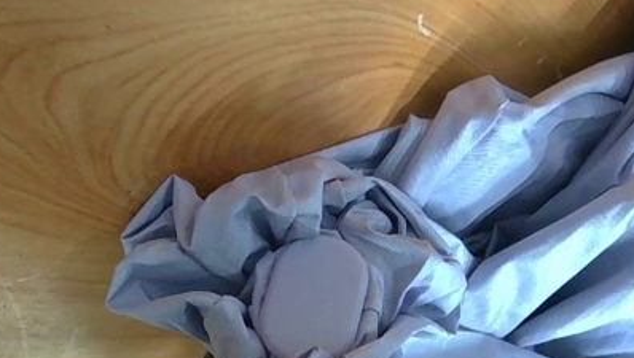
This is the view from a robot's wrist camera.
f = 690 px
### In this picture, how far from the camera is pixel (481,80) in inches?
About 5.6 inches.

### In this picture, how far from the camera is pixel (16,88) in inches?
About 3.3 inches.

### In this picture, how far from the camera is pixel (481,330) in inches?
About 5.6 inches.

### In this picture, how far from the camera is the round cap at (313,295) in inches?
About 4.4 inches.

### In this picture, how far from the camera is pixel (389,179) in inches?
About 5.6 inches.

